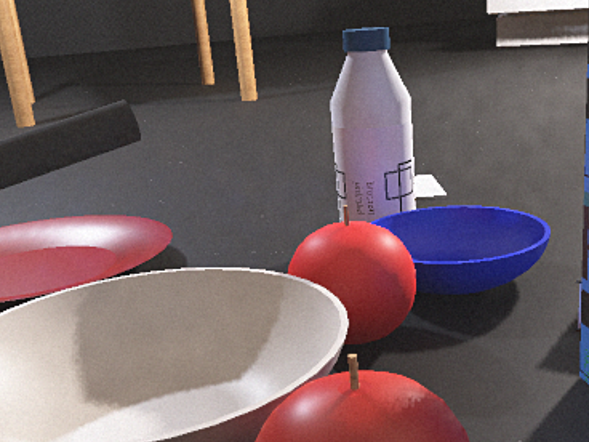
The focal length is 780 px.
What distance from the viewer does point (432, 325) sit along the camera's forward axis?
1.328 feet

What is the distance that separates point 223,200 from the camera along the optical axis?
71.5 centimetres

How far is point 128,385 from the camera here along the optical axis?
0.366m

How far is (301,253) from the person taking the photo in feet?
1.250

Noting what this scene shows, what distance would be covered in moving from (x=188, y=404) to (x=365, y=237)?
11.3 cm

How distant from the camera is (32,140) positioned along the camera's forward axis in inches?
15.32

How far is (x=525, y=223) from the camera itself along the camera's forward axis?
47.7 centimetres

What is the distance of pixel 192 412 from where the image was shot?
1.101 ft

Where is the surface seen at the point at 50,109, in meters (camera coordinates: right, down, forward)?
(-0.462, -0.210, 1.544)

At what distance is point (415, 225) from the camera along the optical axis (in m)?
0.510

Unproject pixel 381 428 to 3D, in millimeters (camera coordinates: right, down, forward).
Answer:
(23, 55, 203)
